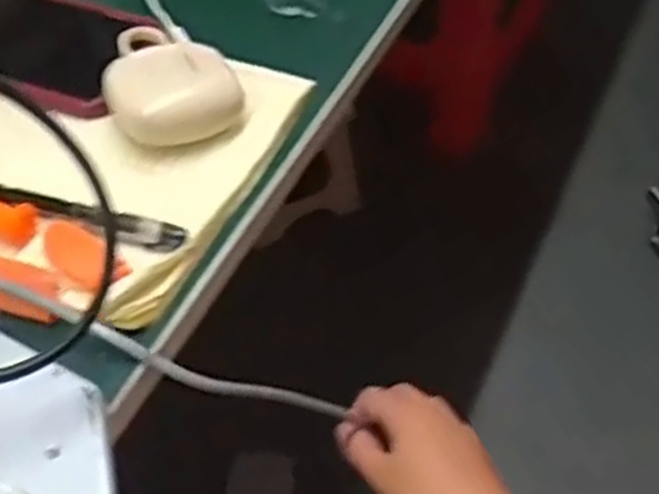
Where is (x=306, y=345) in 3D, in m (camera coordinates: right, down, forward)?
(-0.033, 0.143, 1.288)

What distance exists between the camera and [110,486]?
1.058 ft

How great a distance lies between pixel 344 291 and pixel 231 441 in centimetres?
29.2

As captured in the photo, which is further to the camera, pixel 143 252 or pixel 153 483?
pixel 153 483

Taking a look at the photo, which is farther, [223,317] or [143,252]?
[223,317]

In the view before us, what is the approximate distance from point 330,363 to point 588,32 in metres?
1.118

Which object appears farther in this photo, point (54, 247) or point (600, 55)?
point (600, 55)

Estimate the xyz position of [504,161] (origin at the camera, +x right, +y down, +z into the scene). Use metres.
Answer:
(0.225, -0.110, 1.154)

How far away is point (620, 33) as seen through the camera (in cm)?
192.2

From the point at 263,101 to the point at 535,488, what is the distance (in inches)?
31.73

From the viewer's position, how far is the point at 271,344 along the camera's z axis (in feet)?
4.305

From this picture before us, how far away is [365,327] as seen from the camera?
1.249 metres

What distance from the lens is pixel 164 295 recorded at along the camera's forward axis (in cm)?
38.9

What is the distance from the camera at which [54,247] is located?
402 millimetres

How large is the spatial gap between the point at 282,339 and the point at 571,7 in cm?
113.5

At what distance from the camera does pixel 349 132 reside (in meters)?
1.250

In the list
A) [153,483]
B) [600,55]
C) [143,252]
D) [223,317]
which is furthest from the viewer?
[600,55]

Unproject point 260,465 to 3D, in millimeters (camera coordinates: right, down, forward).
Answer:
(-85, 267, 1083)

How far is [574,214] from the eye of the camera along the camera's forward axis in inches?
55.03

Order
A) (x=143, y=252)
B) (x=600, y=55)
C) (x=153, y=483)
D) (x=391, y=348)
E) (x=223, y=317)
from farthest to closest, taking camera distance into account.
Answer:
(x=600, y=55) > (x=223, y=317) > (x=391, y=348) > (x=153, y=483) > (x=143, y=252)

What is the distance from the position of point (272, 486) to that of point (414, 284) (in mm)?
325

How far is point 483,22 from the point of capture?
4.342 ft

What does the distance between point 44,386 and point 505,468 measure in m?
0.890
